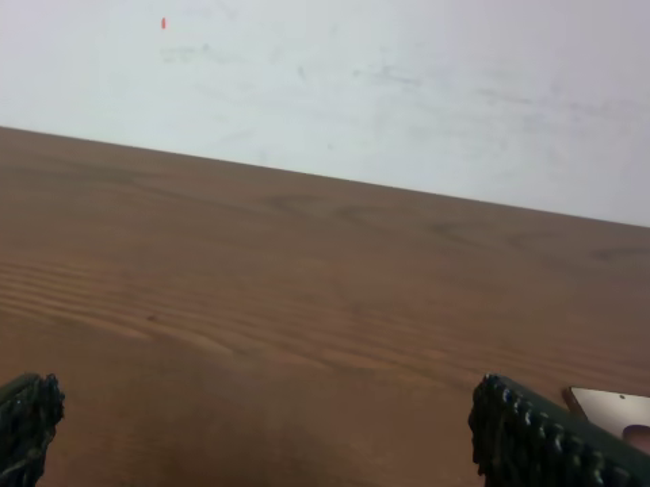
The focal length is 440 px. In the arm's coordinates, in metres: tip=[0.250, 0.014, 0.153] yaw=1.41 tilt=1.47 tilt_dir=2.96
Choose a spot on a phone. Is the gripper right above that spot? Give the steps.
Phone: at (643, 420)
Spot straight below the gripper: below the picture
Offset right in the picture ≈ 0.287 m
Offset up in the picture ≈ 0.130 m
Picture right, in the arm's axes = (cos(yaw), sin(yaw)) = (cos(1.41), sin(1.41)) = (0.160, 0.987)
Picture up, in the arm's axes = (-sin(yaw), cos(yaw)) = (-0.987, 0.160)
Move = offset right * picture right + offset up * picture up = 0.287 * (0.160, 0.987) + 0.130 * (-0.987, 0.160) = (-0.082, 0.304) m
Goal = tip + move = (0.250, 0.014) + (-0.082, 0.304) = (0.168, 0.318) m
Distance to move = sqrt((-0.082)^2 + 0.304^2) = 0.315 m
Lined up (within 0.02 m)? 0.315 >= 0.02, so no
